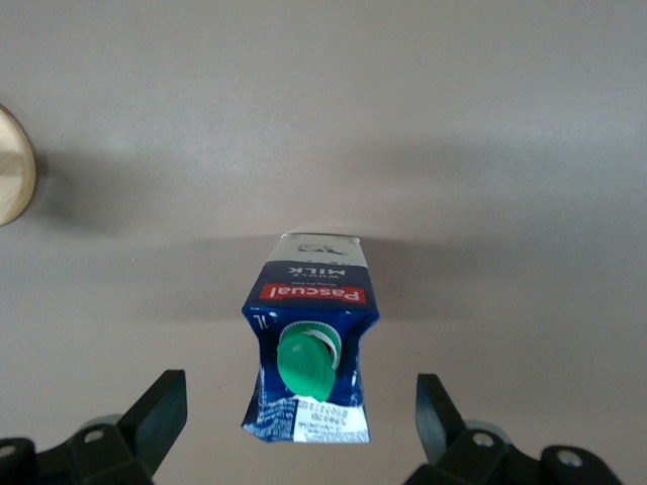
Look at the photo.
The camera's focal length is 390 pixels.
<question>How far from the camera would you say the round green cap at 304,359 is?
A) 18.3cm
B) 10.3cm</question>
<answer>A</answer>
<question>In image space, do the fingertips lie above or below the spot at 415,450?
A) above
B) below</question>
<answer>A</answer>
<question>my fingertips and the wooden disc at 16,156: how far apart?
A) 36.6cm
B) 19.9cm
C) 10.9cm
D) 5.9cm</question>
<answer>A</answer>
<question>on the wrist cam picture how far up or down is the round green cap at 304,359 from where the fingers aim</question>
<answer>up: 0.8cm</answer>
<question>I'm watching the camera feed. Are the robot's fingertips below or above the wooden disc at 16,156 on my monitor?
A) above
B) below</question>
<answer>B</answer>
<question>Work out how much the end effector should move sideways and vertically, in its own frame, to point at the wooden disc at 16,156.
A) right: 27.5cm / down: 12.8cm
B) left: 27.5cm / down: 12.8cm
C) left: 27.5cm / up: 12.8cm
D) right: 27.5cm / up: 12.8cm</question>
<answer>C</answer>
